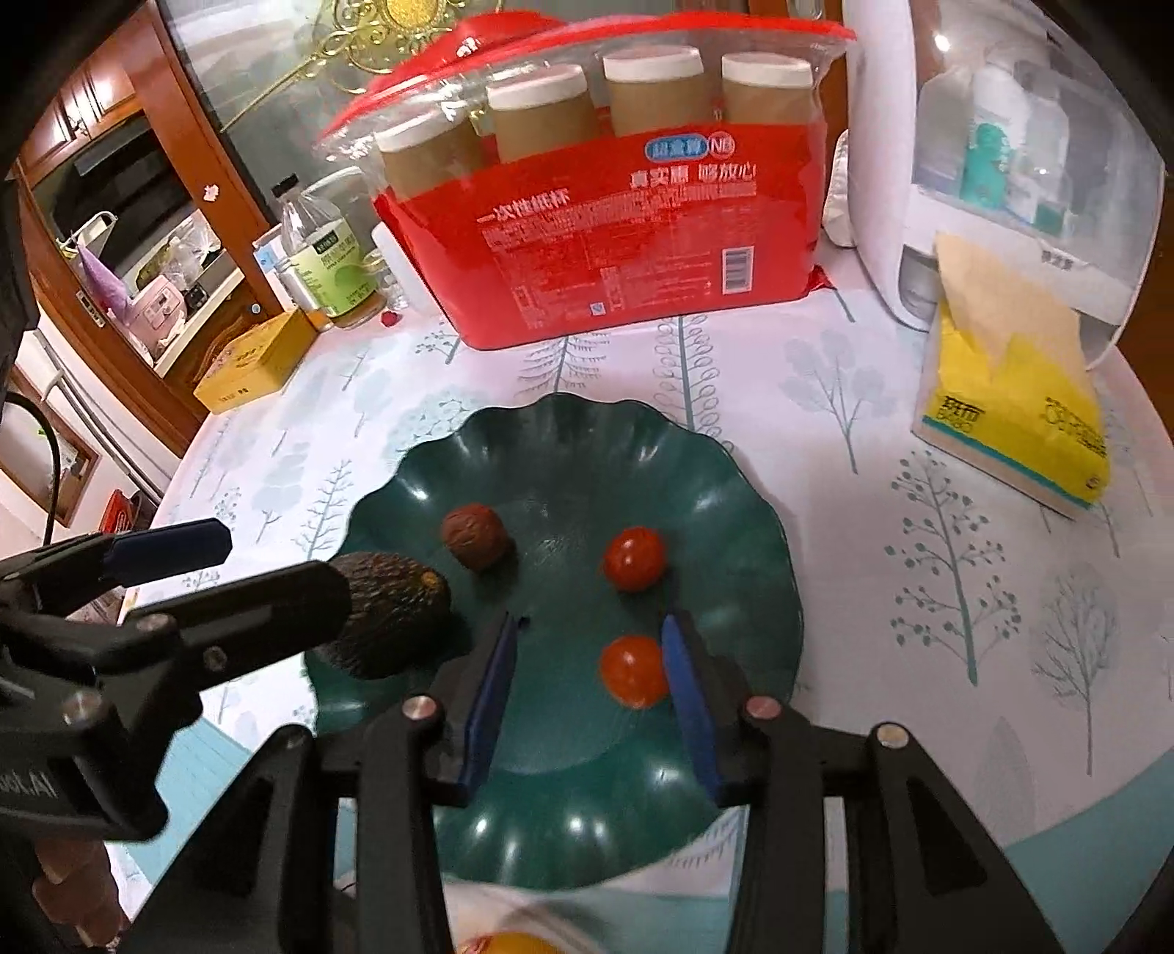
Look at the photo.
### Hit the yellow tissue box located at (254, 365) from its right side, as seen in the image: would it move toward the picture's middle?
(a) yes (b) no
b

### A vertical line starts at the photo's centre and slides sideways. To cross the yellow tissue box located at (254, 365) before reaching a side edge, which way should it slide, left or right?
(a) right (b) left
b

